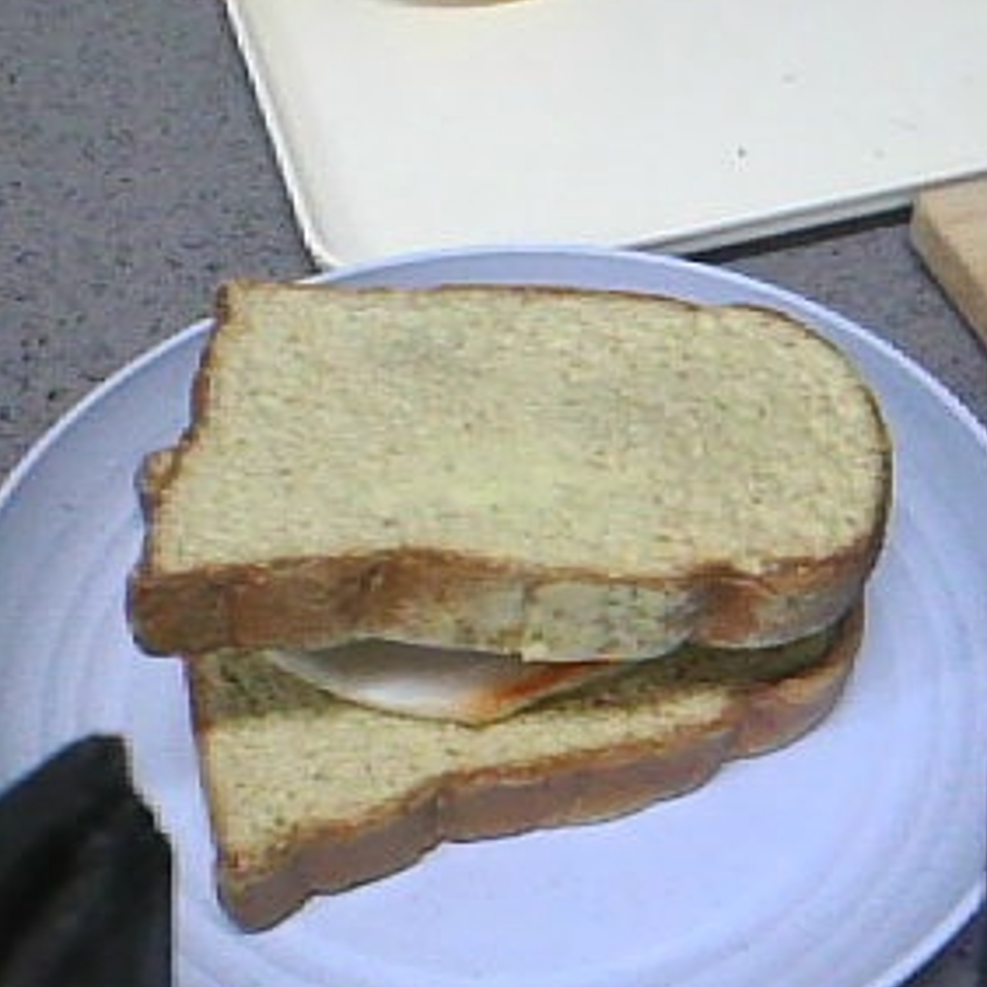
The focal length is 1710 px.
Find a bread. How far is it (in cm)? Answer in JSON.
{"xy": [334, 792], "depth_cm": 32.0}
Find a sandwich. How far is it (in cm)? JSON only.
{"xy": [512, 554], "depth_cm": 30.6}
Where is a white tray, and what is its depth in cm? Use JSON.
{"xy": [813, 29], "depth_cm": 55.3}
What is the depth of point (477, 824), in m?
0.33
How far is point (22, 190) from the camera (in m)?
0.50
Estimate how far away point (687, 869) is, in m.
0.33
